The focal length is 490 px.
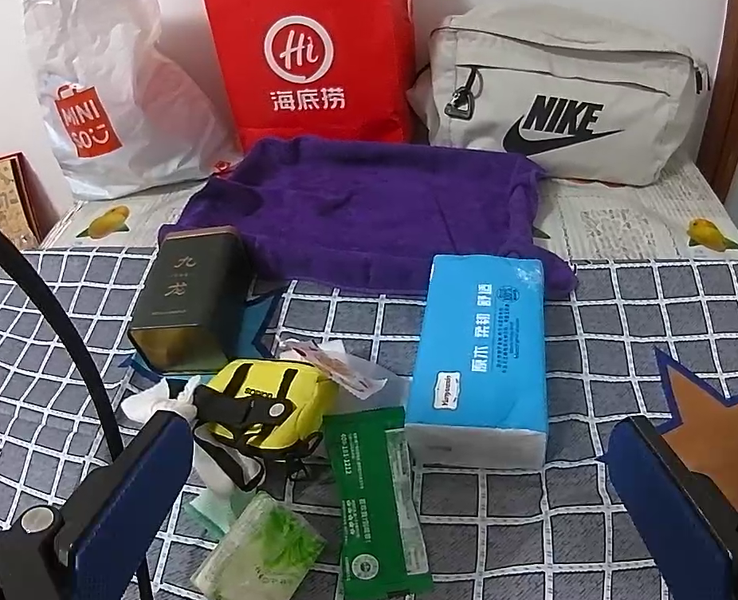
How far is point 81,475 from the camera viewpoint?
32.5 cm

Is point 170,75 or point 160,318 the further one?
point 170,75

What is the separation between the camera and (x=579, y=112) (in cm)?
49.0

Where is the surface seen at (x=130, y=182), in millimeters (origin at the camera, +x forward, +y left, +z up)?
(585, 319, 151)

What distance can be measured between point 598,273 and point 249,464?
0.338m

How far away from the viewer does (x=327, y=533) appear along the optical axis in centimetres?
29.5

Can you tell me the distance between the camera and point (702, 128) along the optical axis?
626mm

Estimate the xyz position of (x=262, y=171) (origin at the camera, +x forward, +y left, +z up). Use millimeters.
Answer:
(588, 134, 159)

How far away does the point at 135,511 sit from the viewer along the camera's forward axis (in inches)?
3.16

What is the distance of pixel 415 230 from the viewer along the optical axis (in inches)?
19.37

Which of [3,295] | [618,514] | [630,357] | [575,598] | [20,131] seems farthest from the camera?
[20,131]

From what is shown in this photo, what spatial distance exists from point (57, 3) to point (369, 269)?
0.461m

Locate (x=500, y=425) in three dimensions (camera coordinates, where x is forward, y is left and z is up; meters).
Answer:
(0.278, -0.077, -0.075)

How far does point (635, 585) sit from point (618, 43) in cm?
55.5

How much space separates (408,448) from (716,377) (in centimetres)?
26.6

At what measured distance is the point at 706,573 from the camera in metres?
0.057

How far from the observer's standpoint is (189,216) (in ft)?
1.622

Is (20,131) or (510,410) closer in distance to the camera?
(510,410)

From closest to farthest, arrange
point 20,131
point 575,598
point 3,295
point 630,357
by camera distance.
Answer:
point 575,598 → point 630,357 → point 3,295 → point 20,131

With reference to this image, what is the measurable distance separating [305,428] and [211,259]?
18.7 centimetres

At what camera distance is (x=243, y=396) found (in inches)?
12.63

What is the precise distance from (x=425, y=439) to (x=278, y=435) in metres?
0.091
